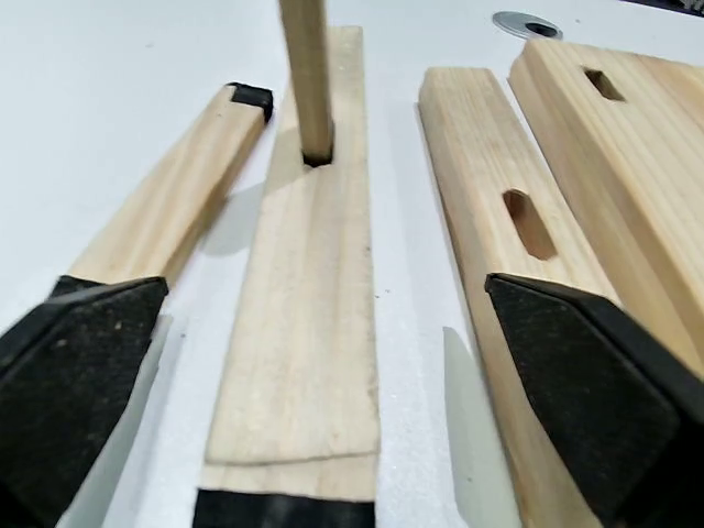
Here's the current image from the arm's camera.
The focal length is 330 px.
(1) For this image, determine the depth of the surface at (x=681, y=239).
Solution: Estimated at 11.8 cm.
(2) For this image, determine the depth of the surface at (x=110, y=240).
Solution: Estimated at 10.9 cm.
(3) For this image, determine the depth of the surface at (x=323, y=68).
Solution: Estimated at 9.8 cm.
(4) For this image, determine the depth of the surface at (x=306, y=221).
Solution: Estimated at 11.0 cm.
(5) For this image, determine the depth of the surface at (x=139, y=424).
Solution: Estimated at 9.2 cm.
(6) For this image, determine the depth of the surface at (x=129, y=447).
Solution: Estimated at 8.8 cm.
